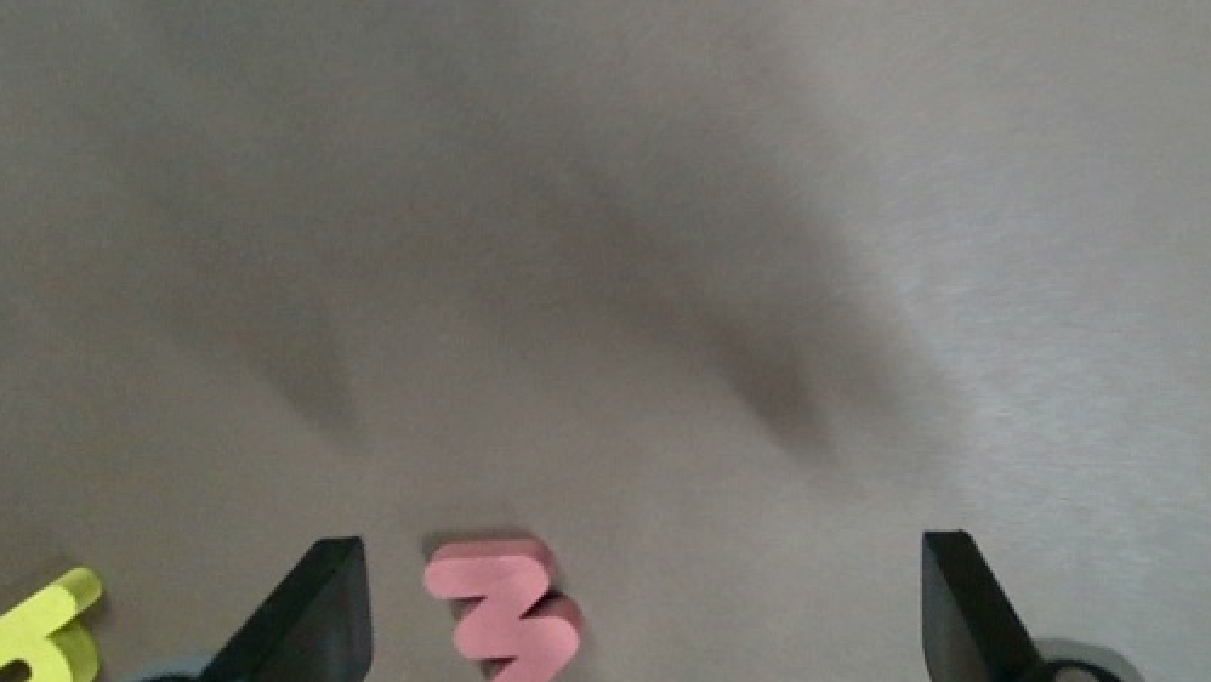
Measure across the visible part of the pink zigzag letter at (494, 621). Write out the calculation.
Actual size ≈ 2.2 cm
Edges: (455, 641), (557, 590)
Size in pixels = √((557 - 455)² + (641 - 590)²) = 114 px
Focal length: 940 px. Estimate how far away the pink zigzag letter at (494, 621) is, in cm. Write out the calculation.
Distance = focal length · actual size / size in pixels = 940 · 2.2 / 114 = 18.1 cm
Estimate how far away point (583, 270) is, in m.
0.189
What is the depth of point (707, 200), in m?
0.188
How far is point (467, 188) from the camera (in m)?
0.189
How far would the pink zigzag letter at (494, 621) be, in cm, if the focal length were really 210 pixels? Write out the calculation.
Distance = focal length · actual size / size in pixels = 210 · 2.2 / 114 = 4.1 cm
